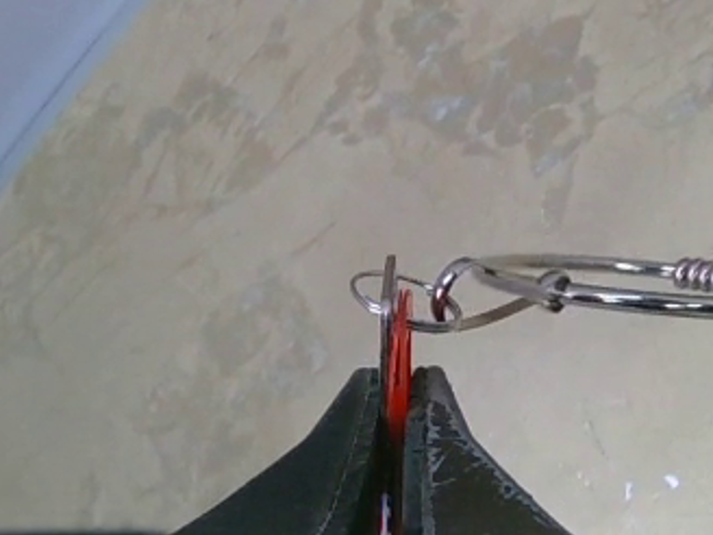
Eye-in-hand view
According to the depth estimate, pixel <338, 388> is 49.0 cm from the camera.
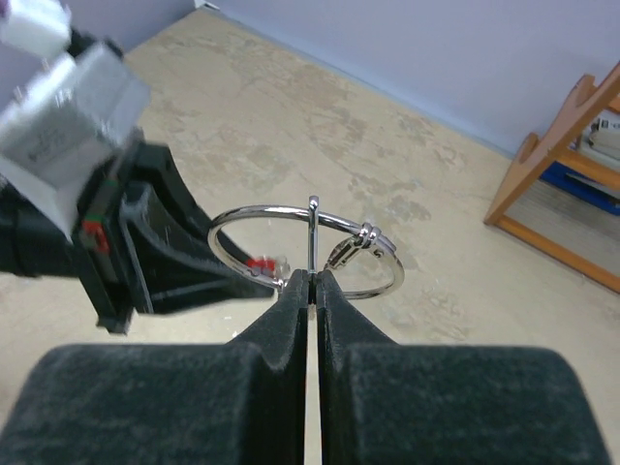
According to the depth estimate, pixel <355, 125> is 62.4 cm from the camera.
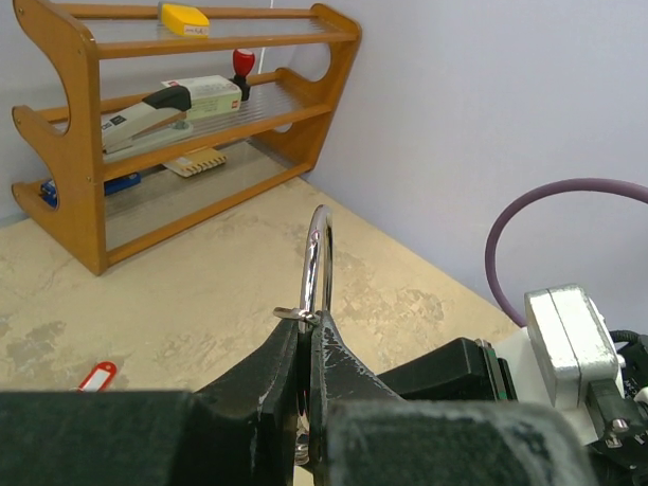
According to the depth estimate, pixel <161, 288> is 55.4 cm from the camera.
